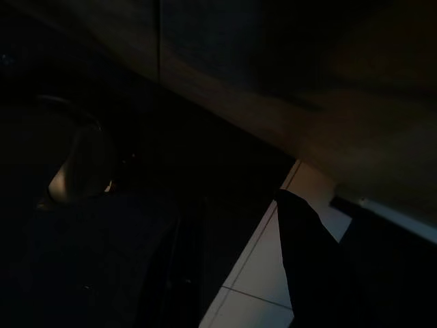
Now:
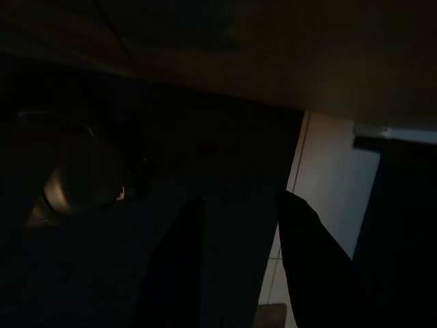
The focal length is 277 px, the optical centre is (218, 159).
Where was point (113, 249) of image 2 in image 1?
[76, 233]
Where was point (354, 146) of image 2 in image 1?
[331, 204]
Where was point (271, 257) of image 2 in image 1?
[224, 286]
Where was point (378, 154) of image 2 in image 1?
[350, 219]
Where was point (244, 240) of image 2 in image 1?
[205, 261]
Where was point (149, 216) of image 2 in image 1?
[122, 212]
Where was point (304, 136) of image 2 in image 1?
[289, 181]
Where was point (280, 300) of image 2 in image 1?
out of view
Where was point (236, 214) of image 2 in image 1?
[205, 234]
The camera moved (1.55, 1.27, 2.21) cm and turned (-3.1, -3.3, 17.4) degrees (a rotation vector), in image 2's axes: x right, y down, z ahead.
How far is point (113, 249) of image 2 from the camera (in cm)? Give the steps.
In image 1: (76, 233)
Lens distortion: small
Corrected for the turn = (76, 233) rotated by (3.1, 3.3, -17.4) degrees = (122, 251)
Shift in x = 122 - 113 = 9 px, too small to triangulate
Estimated depth ≈ 65.3 cm
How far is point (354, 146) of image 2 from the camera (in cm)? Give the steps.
In image 1: (331, 204)
Lens distortion: small
Corrected for the turn = (331, 204) rotated by (3.1, 3.3, -17.4) degrees = (356, 151)
Shift in y = 151 - 146 = 5 px, too small to triangulate
Estimated depth ≈ 74.7 cm
